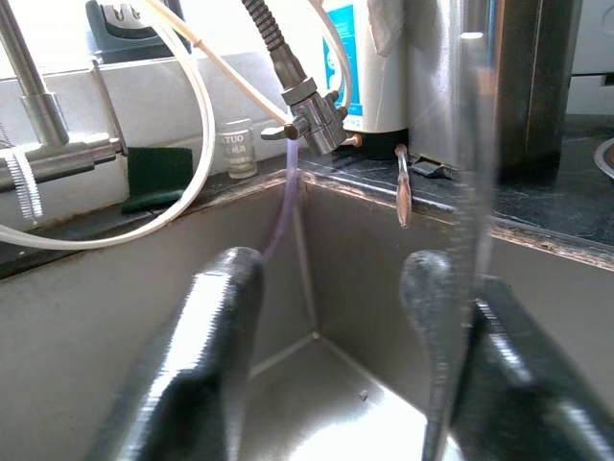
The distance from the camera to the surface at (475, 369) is 0.066 m.
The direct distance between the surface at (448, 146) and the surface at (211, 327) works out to 0.310 m.
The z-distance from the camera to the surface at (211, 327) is 0.063 m.
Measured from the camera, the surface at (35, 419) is 0.334 m away.
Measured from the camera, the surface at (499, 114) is 0.307 m away.
